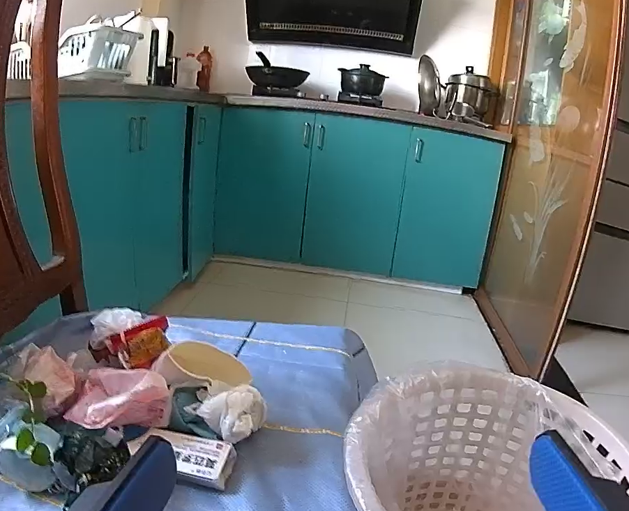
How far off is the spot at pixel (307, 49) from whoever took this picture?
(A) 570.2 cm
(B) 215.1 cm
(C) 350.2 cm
B
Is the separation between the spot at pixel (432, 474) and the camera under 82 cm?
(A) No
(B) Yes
B
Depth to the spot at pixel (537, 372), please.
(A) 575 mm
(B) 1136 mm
B
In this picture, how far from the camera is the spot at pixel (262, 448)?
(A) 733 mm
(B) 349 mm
B
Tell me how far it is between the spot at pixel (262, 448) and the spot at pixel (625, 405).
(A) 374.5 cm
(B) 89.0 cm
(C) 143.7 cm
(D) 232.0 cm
C
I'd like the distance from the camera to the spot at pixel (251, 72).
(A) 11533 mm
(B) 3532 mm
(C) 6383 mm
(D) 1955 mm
D
